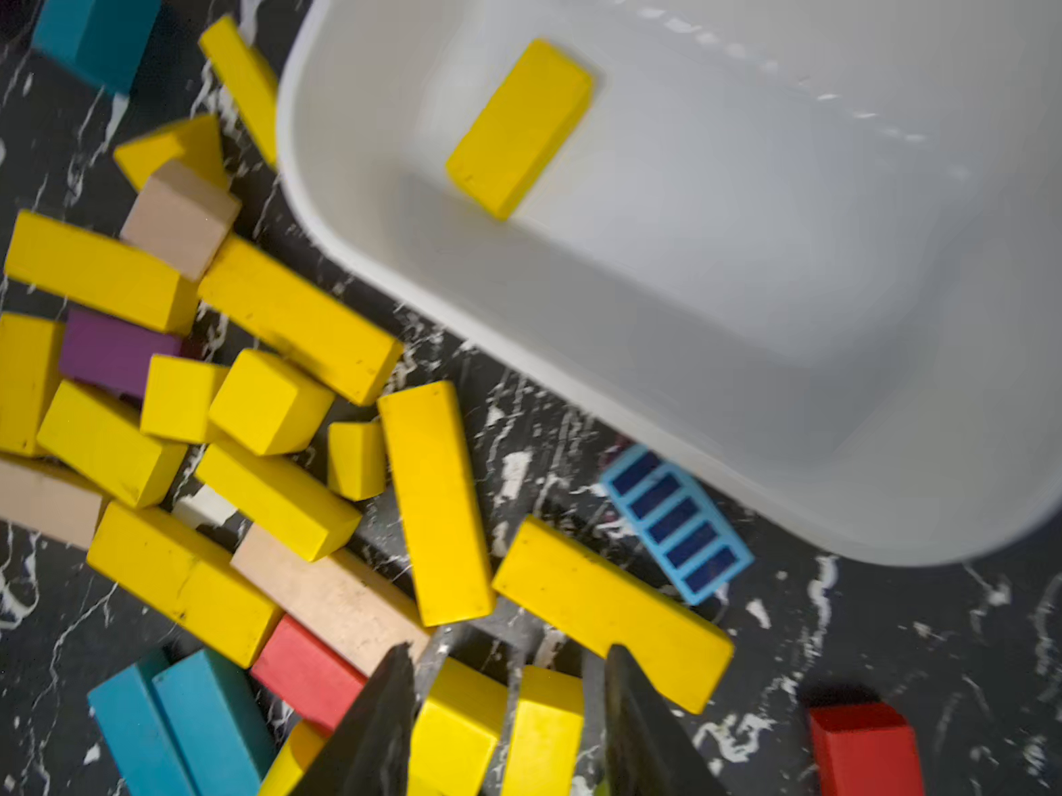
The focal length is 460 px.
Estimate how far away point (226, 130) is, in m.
0.216
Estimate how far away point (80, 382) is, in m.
0.212
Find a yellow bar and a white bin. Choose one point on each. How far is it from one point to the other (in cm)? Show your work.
Yellow bar: at (553, 578), depth ≈ 18.0 cm
White bin: at (833, 257), depth ≈ 17.9 cm
Offset in the image plane ≈ 16.2 cm
Depth offset = 18.0 - 17.9 = 0.1 cm
Distance = √(offset in the image plane² + depth offset²) = √(16.2² + 0.1²) = 16.2 cm
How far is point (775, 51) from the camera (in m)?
0.175
